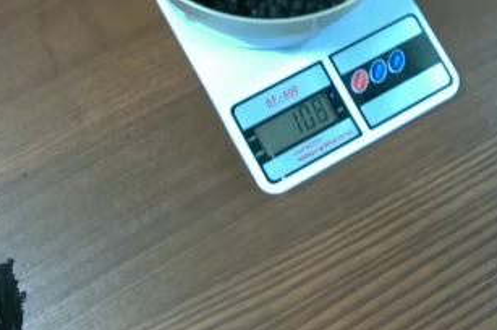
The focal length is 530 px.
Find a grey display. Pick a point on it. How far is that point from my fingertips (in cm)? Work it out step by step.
Where the fingertips would meet: pixel (272, 297), depth ≈ 9.5 cm
Grey display: pixel (305, 120), depth ≈ 33.3 cm
Ahead = object depth - fingertip depth = 33.3 - 9.5 = 23.8 cm
Right of the fingertips ≈ 1.8 cm
Down from the fingertips ≈ -2.8 cm
Distance = sqrt(ahead^2 + right^2 + down^2) = sqrt(23.8^2 + 1.8^2 + (-2.8)^2) = 24.0 cm
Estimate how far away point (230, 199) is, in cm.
33.5
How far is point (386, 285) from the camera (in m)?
0.326
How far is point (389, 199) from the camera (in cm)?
34.0
